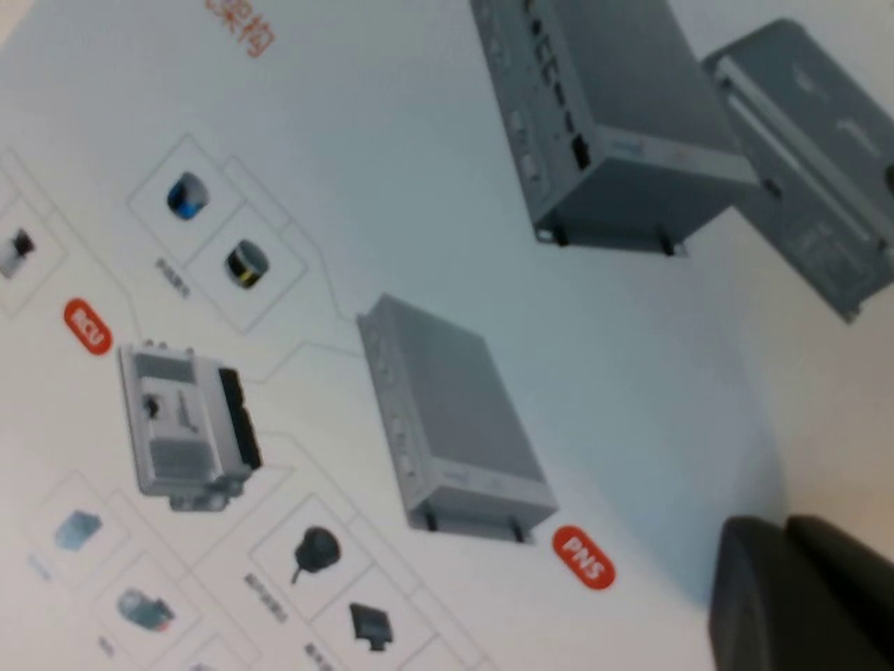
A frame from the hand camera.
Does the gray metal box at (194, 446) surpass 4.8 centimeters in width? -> Nope.
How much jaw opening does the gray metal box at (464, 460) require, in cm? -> 2.2
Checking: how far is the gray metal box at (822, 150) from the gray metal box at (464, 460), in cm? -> 7.3
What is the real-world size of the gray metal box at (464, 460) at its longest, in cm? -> 4.4
